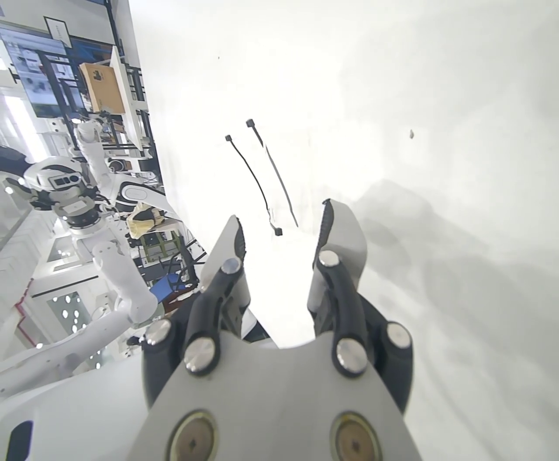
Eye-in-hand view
20 centimeters — is the spot at pixel (453, 161) closer than that to the camera? Reply YES or NO. Answer: YES
Work out which of the spot at pixel (386, 194) and the spot at pixel (311, 223) is closer to the camera. Answer: spot at pixel (386, 194)
Is the spot at pixel (503, 193) nearer the camera than the spot at pixel (482, 411) is? Reply YES or NO. Answer: YES
Which one is closer up, the spot at pixel (294, 126) or the spot at pixel (164, 257)? Answer: spot at pixel (294, 126)
In three-dimensional space, how far apart are the spot at pixel (164, 257) and the spot at pixel (482, 411) (centimeters)? Leave out the unit. Answer: 350.1
